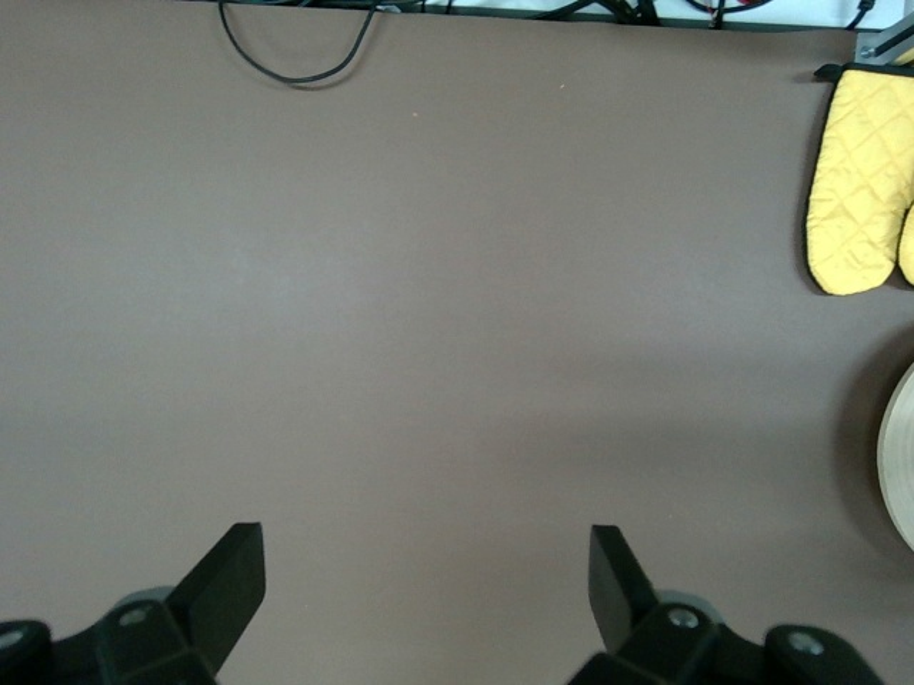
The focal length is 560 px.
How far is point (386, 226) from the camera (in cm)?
57.8
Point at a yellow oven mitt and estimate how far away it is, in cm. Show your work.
Position in the image: (861, 196)
Edges: (859, 66), (859, 291)
Apparent size = 291 - 66 = 225 px
Actual size ≈ 22.7 cm
Depth = focal length · actual size / apparent size = 560 · 22.7 / 225 = 56.5 cm
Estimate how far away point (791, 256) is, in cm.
58.8
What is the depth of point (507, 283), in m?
0.58
